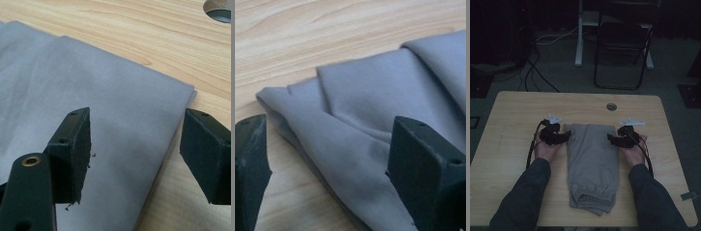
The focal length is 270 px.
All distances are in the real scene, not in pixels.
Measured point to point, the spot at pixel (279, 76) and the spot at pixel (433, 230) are 12.8 cm apart.
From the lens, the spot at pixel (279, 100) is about 12.6 cm away.
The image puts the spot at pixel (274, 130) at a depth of 14.7 cm.
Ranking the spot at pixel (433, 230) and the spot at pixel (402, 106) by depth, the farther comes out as the spot at pixel (402, 106).
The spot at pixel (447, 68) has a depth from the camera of 17.1 cm.
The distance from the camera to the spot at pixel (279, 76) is 17.2 cm.
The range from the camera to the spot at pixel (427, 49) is 17.7 cm.
